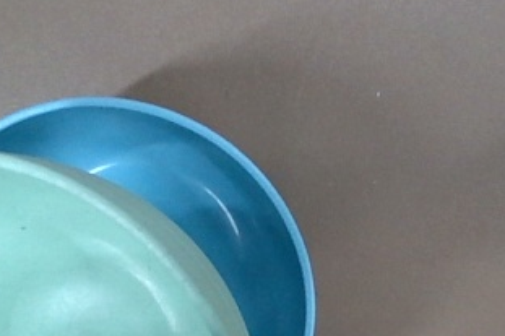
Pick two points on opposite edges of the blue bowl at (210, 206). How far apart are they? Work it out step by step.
Actual span ~ 11.0 cm
Edges: (42, 104), (316, 308)
Span in the image = sqrt((316 - 42)**2 + (308 - 104)**2) = 342 px
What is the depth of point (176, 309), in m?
0.190
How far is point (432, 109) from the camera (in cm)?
24.0
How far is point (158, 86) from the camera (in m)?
0.242
